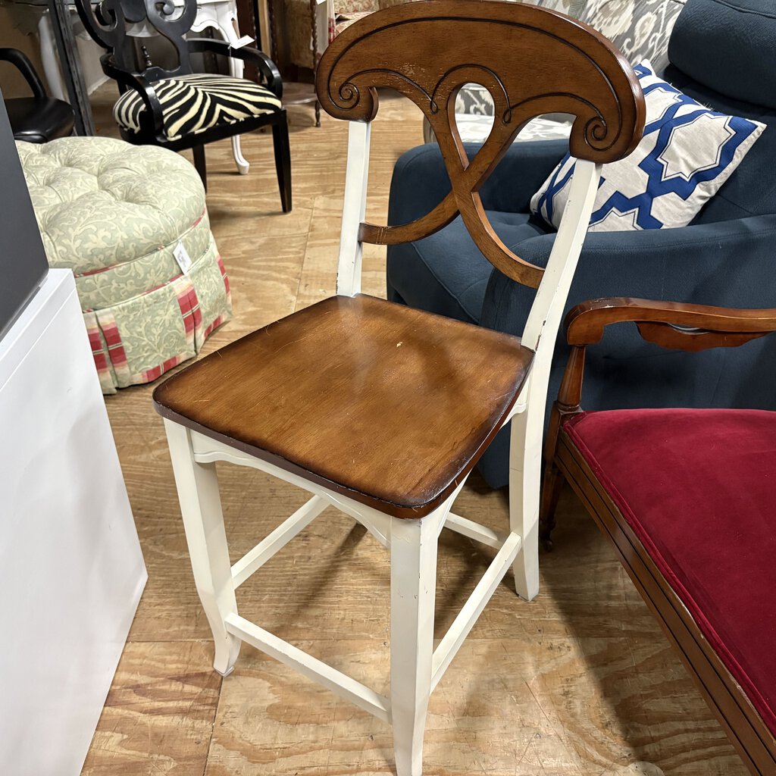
In terms of distance to the camera, between the wooden chair seat located at (358,399) and the blue and white patterned pillow located at (658,164) the larger belongs to the blue and white patterned pillow.
In this image, the round tufted ottoman located at (130,249) is behind the spot at (267,575) by roughly 1.1 ft.
The direct distance between the round tufted ottoman located at (130,249) and the blue sofa cushion located at (453,267) works out to 2.4 ft.
From where the picture was taken, the blue sofa cushion located at (453,267) is about 7.0 ft away.
